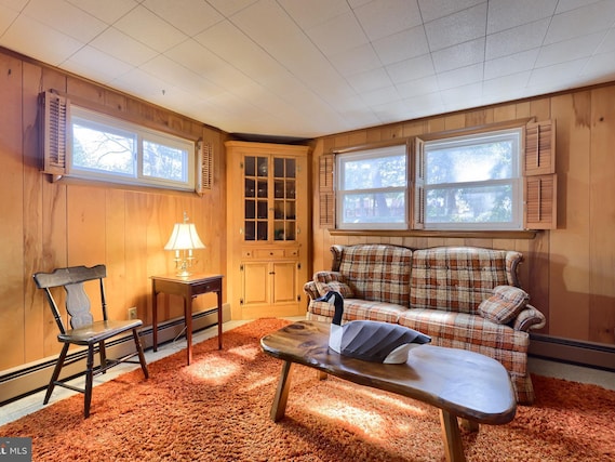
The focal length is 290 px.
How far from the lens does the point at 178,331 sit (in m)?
3.11

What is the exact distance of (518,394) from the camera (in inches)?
77.2

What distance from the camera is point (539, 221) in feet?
8.65

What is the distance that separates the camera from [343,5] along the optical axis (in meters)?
1.60

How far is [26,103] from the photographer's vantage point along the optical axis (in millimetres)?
2054

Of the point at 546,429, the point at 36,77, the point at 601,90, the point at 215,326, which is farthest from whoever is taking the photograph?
the point at 215,326

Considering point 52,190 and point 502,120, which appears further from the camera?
point 502,120

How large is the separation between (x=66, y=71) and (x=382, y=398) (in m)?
3.33

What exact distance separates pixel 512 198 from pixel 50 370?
4174mm

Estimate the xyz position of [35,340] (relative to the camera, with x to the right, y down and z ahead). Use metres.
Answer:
(-1.98, 0.79, 2.10)

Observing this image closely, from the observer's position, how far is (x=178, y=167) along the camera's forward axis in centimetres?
324

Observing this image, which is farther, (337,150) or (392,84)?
(337,150)

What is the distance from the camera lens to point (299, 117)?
322cm

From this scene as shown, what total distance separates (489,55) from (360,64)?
0.89 meters

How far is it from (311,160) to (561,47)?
2.62 meters

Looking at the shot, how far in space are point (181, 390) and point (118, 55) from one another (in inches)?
93.9

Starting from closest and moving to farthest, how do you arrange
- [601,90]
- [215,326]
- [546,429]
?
[546,429] → [601,90] → [215,326]

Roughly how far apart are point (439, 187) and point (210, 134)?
8.89ft

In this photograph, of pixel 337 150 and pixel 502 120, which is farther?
pixel 337 150

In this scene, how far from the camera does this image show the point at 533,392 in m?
1.98

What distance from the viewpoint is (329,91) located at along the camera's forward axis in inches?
103

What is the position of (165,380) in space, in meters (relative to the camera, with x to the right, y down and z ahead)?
(-1.07, 1.12, 2.20)

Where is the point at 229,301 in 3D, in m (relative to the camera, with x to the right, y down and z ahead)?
(-1.01, 0.90, 3.76)
